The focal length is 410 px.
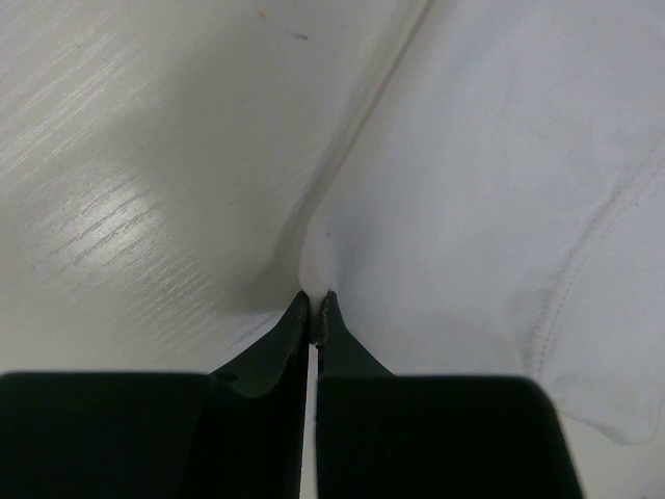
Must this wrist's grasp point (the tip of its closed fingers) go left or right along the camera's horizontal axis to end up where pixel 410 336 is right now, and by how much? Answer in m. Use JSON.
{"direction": "right", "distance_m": 0.038}

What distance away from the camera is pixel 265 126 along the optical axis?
0.127 meters

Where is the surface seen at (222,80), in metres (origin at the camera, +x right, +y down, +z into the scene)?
(-0.032, -0.051, 0.119)

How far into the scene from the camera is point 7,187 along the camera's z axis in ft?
0.382

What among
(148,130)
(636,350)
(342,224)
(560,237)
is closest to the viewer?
(148,130)

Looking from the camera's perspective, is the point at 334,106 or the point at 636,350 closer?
the point at 334,106

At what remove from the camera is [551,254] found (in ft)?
0.552

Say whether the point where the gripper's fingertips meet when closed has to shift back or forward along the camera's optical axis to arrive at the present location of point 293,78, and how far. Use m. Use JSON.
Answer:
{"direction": "back", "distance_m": 0.026}

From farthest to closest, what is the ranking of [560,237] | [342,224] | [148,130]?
[560,237] > [342,224] > [148,130]

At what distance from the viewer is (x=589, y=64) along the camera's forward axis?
5.61 inches

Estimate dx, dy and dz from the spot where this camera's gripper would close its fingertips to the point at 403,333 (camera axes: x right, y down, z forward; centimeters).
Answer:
(3.5, 1.6, 1.7)

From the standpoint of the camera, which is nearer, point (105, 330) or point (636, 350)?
point (105, 330)

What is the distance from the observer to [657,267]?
18.0 cm

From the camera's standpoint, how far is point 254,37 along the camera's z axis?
117 mm

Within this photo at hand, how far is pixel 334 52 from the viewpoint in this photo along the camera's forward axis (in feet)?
0.405

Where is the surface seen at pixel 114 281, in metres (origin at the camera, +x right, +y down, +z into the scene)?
(-0.071, 0.009, 0.133)

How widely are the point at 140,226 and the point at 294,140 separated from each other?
56 mm

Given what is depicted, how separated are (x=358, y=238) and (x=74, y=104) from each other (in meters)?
0.096

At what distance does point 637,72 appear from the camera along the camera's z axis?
0.146 m

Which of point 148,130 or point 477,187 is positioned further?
point 477,187

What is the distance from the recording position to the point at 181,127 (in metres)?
0.121

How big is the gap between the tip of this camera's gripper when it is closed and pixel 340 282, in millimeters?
11

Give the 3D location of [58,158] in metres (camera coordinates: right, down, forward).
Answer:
(-0.079, -0.027, 0.117)

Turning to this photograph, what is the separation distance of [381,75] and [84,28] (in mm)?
85

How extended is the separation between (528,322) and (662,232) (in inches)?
2.66

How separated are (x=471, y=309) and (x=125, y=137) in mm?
141

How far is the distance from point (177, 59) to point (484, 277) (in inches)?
5.27
